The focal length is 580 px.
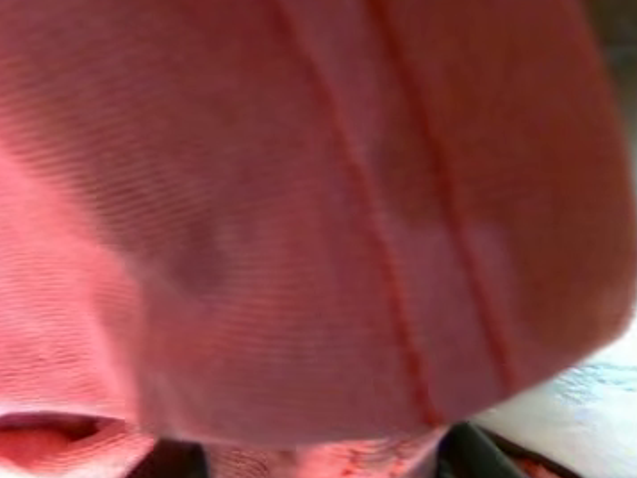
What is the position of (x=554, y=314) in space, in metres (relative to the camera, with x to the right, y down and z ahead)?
(0.026, 0.008, 0.064)

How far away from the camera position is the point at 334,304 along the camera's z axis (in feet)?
0.198

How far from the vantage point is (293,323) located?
0.062 metres

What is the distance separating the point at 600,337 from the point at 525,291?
0.056ft

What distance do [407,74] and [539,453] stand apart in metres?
0.075

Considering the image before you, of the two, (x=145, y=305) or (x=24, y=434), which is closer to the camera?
(x=145, y=305)

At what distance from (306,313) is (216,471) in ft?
0.111

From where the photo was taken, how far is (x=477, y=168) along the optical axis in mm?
52

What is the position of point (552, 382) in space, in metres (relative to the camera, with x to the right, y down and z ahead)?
(0.033, 0.020, 0.082)

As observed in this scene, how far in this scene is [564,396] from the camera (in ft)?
0.276

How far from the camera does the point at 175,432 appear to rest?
75 millimetres

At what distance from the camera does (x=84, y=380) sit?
0.086 metres

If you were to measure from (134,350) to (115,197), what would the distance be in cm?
2.4

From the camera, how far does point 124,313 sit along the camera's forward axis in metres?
0.072

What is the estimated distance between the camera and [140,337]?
0.073 metres

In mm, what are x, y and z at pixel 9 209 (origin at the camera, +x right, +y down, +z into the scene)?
(-37, -4, 68)

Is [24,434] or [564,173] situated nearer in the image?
[564,173]

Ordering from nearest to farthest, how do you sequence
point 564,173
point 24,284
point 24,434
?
point 564,173
point 24,284
point 24,434

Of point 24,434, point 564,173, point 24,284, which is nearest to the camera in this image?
point 564,173

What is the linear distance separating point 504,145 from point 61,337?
0.065 metres

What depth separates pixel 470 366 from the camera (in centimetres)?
6.5

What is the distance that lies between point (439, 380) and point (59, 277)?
4.9 cm

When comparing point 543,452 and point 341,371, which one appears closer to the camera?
point 341,371
